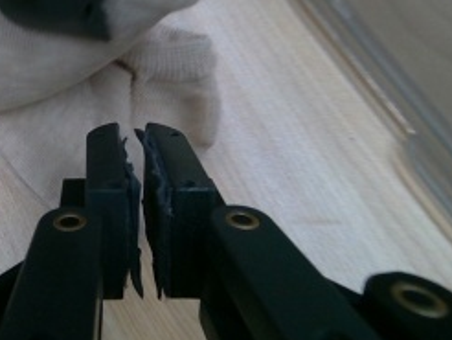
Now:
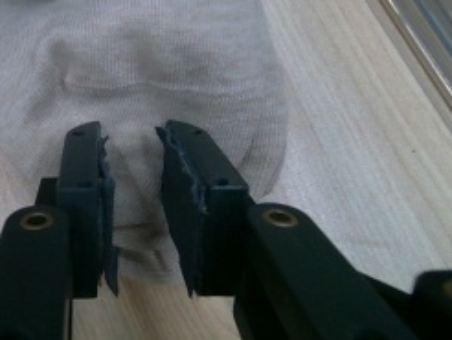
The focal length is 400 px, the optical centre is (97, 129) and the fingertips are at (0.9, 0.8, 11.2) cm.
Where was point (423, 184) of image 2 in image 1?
[362, 166]
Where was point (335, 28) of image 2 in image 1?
[274, 40]
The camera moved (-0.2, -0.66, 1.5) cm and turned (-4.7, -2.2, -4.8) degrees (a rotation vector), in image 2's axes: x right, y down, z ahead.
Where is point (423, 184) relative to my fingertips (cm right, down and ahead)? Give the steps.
In image 1: (362, 166)
Lens distortion: small
With the camera's turn undone = (362, 166) rotated by (4.7, 2.2, 4.8) degrees = (380, 157)
Shift in x = 380 − 423 = -43 px
Pixels from centre = 380 − 97 = 283 px
Depth = (focal length × move right − pixels from centre × move ahead) / shift = (400 × (-0.2) − 283 × 1.5) / (-43) = (-80 − 424.5) / (-43) = -504.5 / (-43) = 11.7 cm
Right of the camera = (x − centre x) × depth / focal length = (423 − 97) × 11.7 / 400 = 9.5 cm
Down from the camera = (y − centre y) × depth / focal length = (184 − 129) × 11.7 / 400 = 1.6 cm
From the fingertips = (right, down, depth) − fingertips = (9.5, 1.6, 11.7) − (0.9, 0.8, 11.2) = (8.6, 0.8, 0.5) cm
Between the fingers? no
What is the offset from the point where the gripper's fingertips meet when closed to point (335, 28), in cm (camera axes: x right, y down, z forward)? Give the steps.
In image 1: (274, 40)
Lens distortion: small
With the camera's turn undone = (274, 40) rotated by (4.7, 2.2, 4.8) degrees = (305, 19)
Shift in x = 305 − 335 = -30 px
Pixels from centre = 305 − 97 = 208 px
Depth = (focal length × move right − pixels from centre × move ahead) / shift = (400 × (-0.2) − 208 × 1.5) / (-30) = (-80 − 312) / (-30) = -392 / (-30) = 13.1 cm
Right of the camera = (x − centre x) × depth / focal length = (335 − 97) × 13.1 / 400 = 7.8 cm
Down from the camera = (y − centre y) × depth / focal length = (28 − 129) × 13.1 / 400 = -3.3 cm
From the fingertips = (right, down, depth) − fingertips = (7.8, -3.3, 13.1) − (0.9, 0.8, 11.2) = (6.9, -4.1, 1.9) cm
Between the fingers? no
